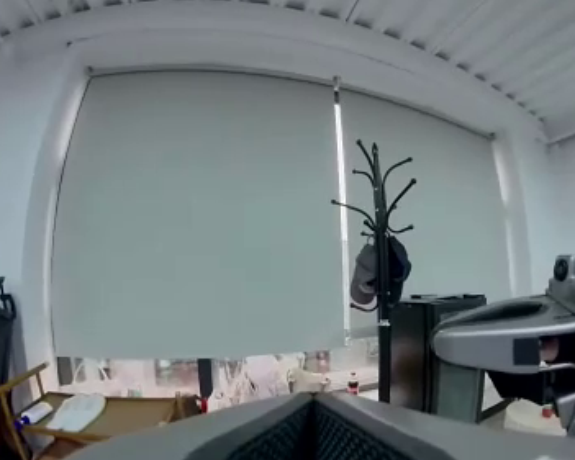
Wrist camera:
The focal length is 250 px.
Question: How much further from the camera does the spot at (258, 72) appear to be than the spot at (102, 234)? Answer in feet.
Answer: 1.3 feet

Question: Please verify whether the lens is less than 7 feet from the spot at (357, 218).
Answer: yep

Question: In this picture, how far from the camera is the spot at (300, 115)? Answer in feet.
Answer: 5.5 feet

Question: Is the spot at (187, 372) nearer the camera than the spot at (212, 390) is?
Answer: nope

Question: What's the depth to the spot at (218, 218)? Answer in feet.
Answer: 4.7 feet

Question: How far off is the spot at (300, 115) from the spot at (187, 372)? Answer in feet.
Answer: 6.5 feet

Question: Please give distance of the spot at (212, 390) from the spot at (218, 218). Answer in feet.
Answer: 3.2 feet

